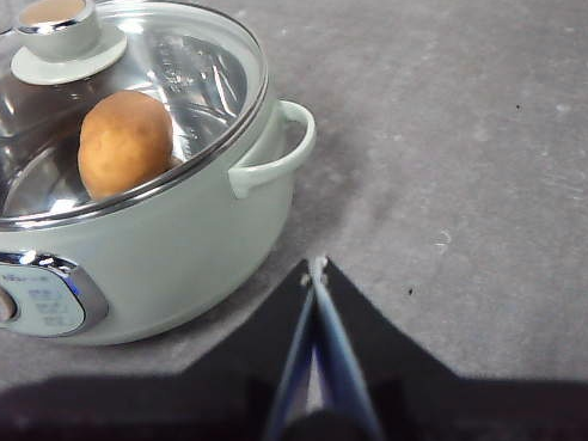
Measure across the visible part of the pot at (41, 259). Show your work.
Physical size: about 25.0 cm
Edge pixels: (118, 342), (121, 0)
Size in pixels = sqrt((121 - 118)^2 + (342 - 0)^2) = 342 px
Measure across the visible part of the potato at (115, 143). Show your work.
Physical size: about 6.8 cm
Edge pixels: (78, 156), (171, 125)
Size in pixels = sqrt((171 - 78)^2 + (156 - 125)^2) = 98 px
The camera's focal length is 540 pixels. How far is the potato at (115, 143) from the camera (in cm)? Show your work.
Depth = focal length * physical size / size in pixels = 540 * 6.8 / 98 = 37.5 cm
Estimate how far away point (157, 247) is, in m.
0.303
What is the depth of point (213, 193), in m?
0.309
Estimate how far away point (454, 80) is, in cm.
55.7
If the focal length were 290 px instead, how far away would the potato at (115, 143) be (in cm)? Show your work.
Depth = focal length * physical size / size in pixels = 290 * 6.8 / 98 = 20.1 cm
